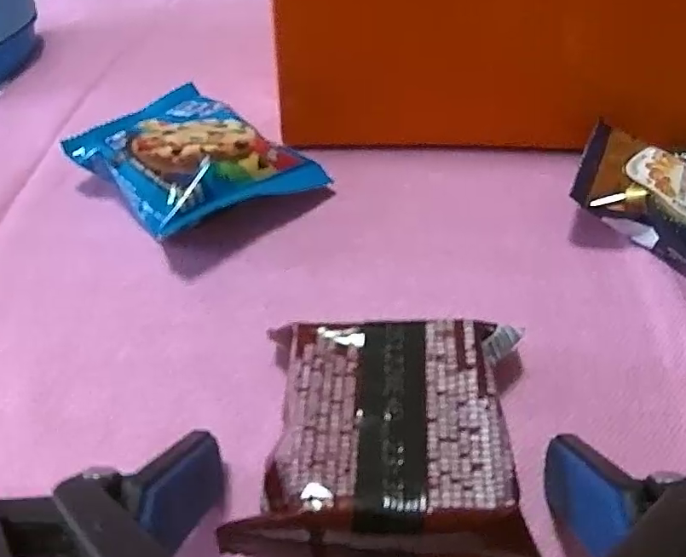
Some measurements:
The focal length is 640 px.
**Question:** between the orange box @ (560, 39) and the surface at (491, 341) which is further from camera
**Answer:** the orange box @ (560, 39)

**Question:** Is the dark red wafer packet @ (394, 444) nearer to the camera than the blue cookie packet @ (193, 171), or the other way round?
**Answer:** the dark red wafer packet

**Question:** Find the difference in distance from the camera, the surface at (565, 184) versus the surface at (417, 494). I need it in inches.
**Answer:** 5.0 inches

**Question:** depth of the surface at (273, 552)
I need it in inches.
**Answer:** 5.4 inches

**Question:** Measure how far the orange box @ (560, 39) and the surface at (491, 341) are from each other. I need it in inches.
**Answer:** 5.5 inches

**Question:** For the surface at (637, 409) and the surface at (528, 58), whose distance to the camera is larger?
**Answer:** the surface at (528, 58)

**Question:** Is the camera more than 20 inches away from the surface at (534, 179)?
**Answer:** no

